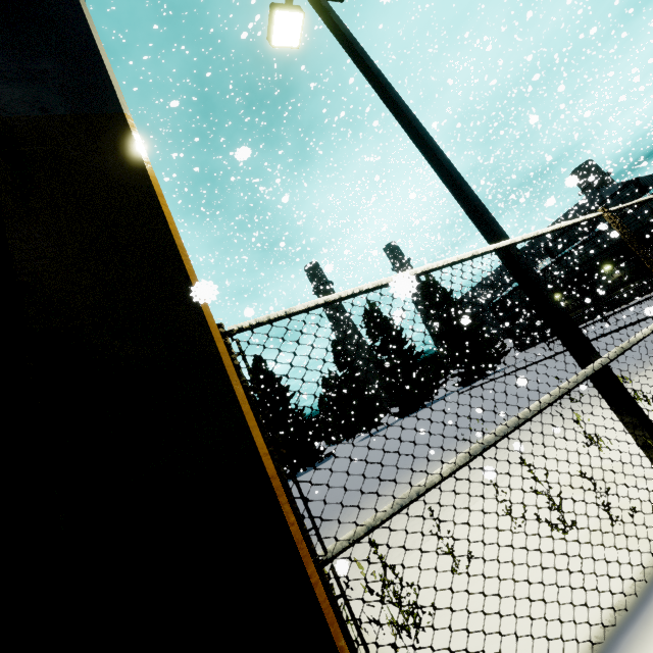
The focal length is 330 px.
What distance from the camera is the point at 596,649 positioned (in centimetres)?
214

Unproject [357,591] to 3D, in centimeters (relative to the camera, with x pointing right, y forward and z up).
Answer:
(45, 475, -385)

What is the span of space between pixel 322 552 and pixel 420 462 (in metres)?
9.85

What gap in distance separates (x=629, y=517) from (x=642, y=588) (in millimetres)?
998

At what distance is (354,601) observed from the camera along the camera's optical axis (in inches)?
165

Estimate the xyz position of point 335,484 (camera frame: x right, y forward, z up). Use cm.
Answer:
(41, 1541, -744)

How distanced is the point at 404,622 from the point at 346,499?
8.60 m

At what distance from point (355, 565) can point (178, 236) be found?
6007 millimetres

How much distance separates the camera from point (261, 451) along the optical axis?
1869 mm

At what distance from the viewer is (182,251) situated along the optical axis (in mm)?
2285

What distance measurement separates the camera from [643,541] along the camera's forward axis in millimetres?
2822

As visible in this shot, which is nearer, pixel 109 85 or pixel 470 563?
pixel 109 85

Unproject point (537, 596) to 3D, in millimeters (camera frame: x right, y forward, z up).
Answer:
(1823, 2824, -2334)

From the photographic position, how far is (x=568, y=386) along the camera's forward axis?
10.1ft

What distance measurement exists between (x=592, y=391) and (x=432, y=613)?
832 centimetres

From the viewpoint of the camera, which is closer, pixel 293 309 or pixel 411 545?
pixel 293 309

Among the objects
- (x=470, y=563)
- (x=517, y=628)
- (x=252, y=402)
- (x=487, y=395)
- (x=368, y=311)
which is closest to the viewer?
(x=252, y=402)

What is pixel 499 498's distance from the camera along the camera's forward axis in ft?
16.3

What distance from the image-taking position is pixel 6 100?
94.9 inches

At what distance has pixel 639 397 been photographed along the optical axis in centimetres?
567

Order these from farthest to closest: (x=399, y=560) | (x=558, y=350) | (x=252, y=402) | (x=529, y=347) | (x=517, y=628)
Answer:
(x=529, y=347)
(x=558, y=350)
(x=399, y=560)
(x=517, y=628)
(x=252, y=402)

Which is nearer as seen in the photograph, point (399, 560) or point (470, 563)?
point (470, 563)

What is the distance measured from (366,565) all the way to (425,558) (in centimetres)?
154
